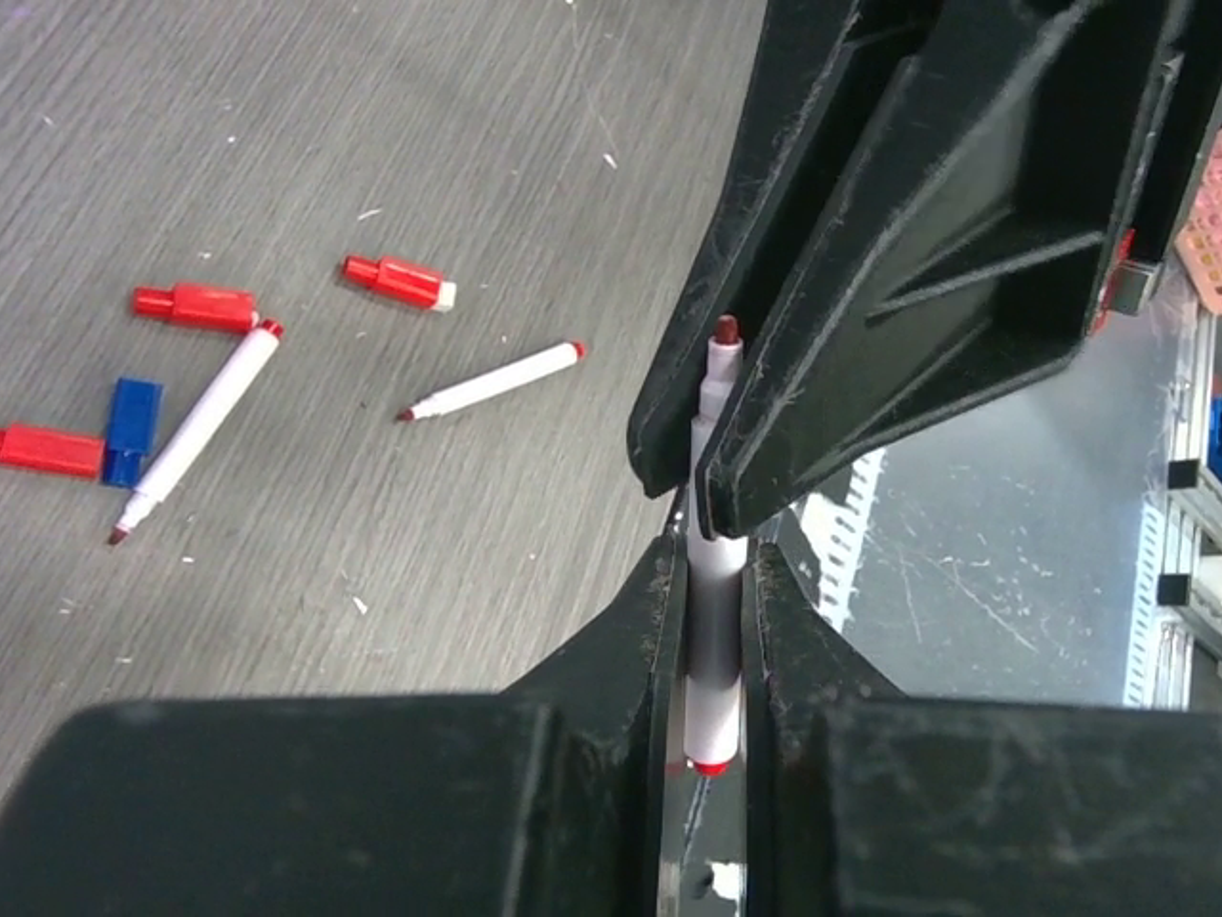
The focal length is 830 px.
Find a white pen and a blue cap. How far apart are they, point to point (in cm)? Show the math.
White pen: at (249, 358), depth: about 27.8 cm
Blue cap: at (136, 402), depth: about 25.4 cm
Difference across the image: about 2.7 cm
Depth difference = 27.8 - 25.4 = 2.4 cm
Distance = sqrt(difference across the image^2 + depth difference^2) = sqrt(2.7^2 + 2.4^2) = 3.6 cm
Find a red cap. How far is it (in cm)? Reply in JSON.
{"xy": [197, 306], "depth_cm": 26.7}
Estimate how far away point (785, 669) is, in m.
0.086
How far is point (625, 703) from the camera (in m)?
0.076
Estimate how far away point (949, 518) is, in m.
0.536
